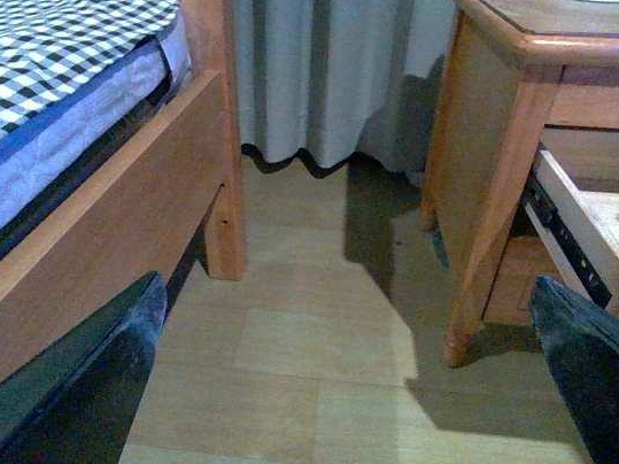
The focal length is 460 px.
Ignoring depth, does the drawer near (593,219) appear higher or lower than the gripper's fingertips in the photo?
higher
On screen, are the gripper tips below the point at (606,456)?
no
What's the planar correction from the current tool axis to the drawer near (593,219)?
right: 22.3 centimeters, down: 13.1 centimeters
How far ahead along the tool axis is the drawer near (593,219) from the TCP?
22.9 centimeters
